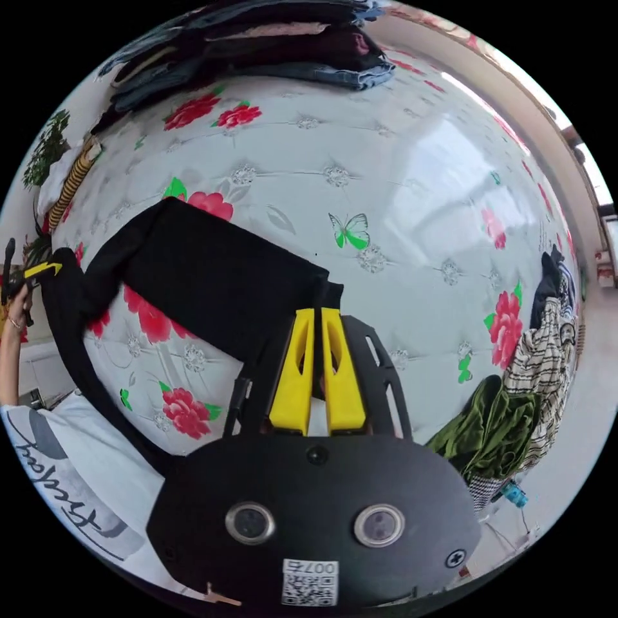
Tell me if pixel (x=152, y=366) is nearer to the camera than 41 centimetres. True or false?
True

Tell me if pixel (x=188, y=367) is nearer to the camera than 9 centimetres. True or false?
False

Tell me if pixel (x=231, y=208) is nearer to the camera than 8.9 centimetres. True or false?
False

Tell me if pixel (x=466, y=308) is nearer to the camera than 52 centimetres. True or false?
True

Tell me if pixel (x=160, y=287) is nearer to the camera than 11 centimetres. True or false?
False

